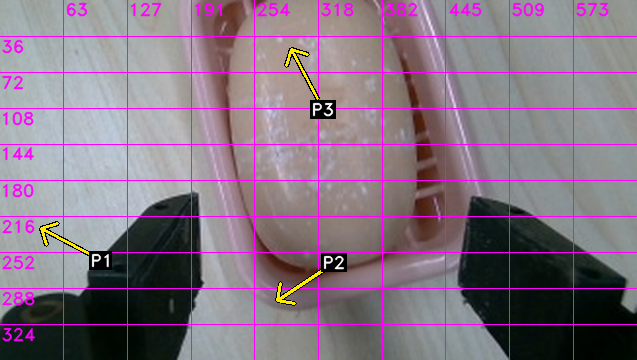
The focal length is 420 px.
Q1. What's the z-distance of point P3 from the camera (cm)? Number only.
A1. 13.2

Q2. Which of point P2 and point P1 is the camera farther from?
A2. point P1

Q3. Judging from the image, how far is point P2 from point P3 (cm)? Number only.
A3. 7.9

